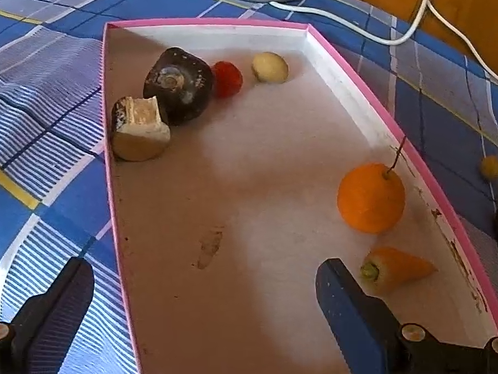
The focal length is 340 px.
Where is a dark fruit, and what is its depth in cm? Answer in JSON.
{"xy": [177, 84], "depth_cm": 20.9}
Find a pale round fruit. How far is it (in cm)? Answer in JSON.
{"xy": [269, 67], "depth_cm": 24.5}
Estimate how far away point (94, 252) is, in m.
0.159
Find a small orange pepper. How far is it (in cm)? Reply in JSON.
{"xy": [396, 268], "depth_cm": 15.0}
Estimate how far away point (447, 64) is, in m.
0.384
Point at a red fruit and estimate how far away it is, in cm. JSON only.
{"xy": [227, 78], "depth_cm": 23.4}
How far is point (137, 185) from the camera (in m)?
0.187
